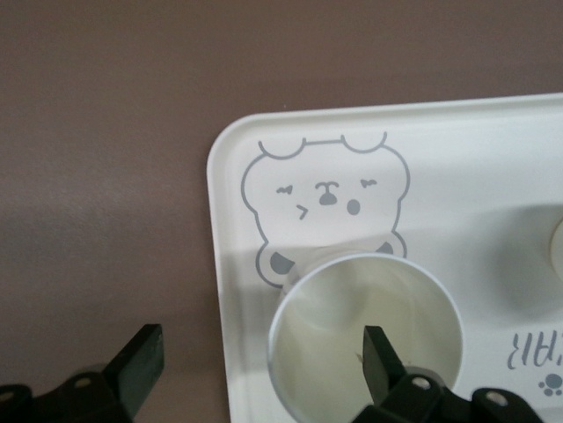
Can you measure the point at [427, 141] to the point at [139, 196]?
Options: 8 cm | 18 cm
18 cm

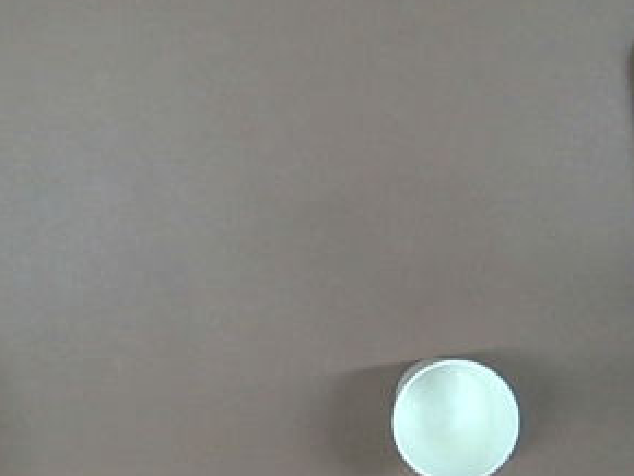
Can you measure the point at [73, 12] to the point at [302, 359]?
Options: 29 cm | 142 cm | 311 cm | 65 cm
29 cm

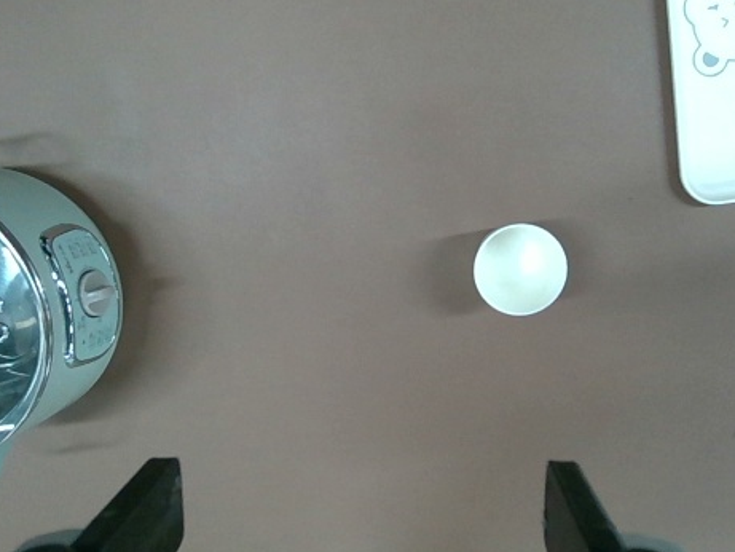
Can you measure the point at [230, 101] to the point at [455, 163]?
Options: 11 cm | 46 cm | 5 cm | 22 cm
22 cm

